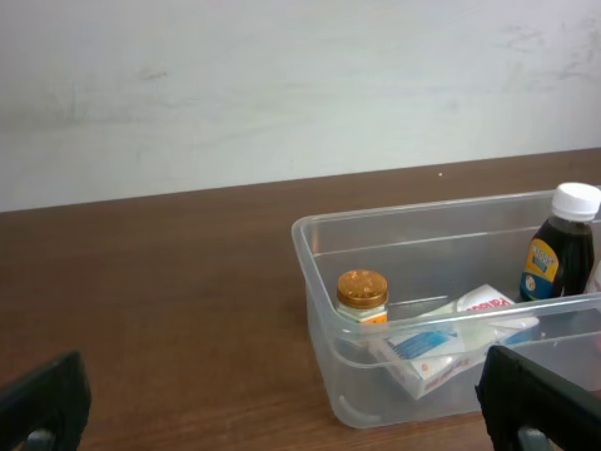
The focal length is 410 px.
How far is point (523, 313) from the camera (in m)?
0.226
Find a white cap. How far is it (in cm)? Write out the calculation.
Pixel: (577, 196)
Endpoints: (573, 219), (580, 184)
Size in the image = sqrt((580 - 573)^2 + (219 - 184)^2) = 36 px
Physical size: about 2.9 cm
Distance from the camera = focal length * physical size / size in the image = 410 * 2.9 / 36 = 33.0 cm
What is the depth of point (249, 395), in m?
0.296
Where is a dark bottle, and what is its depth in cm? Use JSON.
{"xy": [560, 257], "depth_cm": 32.3}
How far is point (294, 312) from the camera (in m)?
0.373
